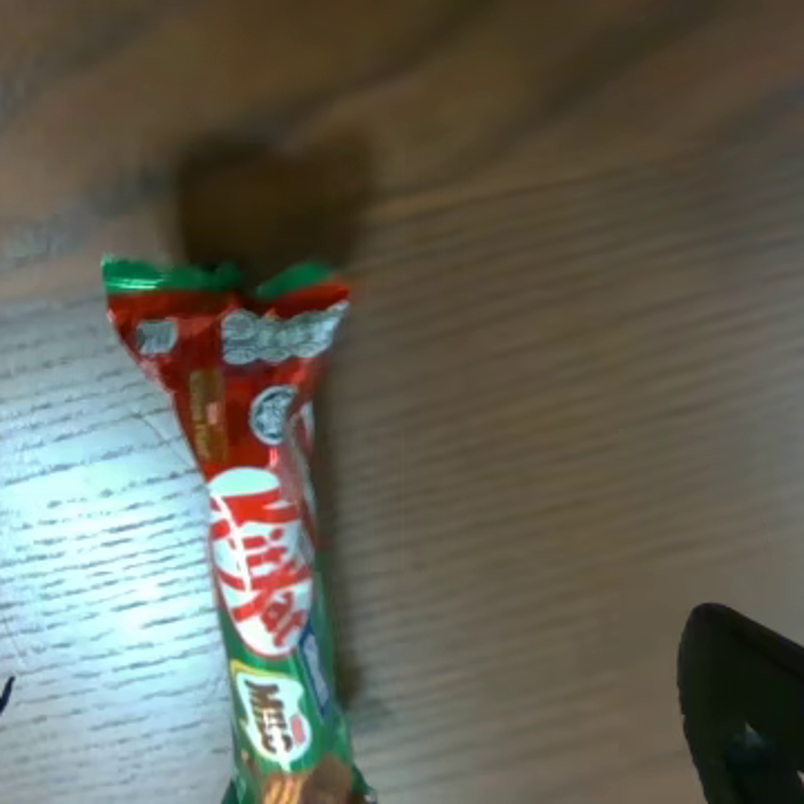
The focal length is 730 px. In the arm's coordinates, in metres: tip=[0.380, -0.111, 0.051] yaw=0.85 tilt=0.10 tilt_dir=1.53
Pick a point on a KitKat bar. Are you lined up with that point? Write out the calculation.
KitKat bar: at (231, 345)
Spot straight below the gripper: (310, 527)
Gap right in the image ≈ -0.011 m
Gap up in the image ≈ 0.034 m
Image right, in the arm's axes = (cos(yaw), sin(yaw)) = (cos(0.85), sin(0.85)) = (0.660, 0.751)
Image up, in the arm's axes = (-sin(yaw), cos(yaw)) = (-0.751, 0.660)
Move = gap right × image right + gap up × image up = -0.011 × (0.660, 0.751) + 0.034 × (-0.751, 0.660) = (-0.033, 0.014) m
Target = tip + move = (0.380, -0.111) + (-0.033, 0.014) = (0.347, -0.097) m
Distance to move = √((-0.033)² + 0.014²) = 0.036 m
Lined up (within 0.02 m)? 0.036 ≥ 0.02, so no
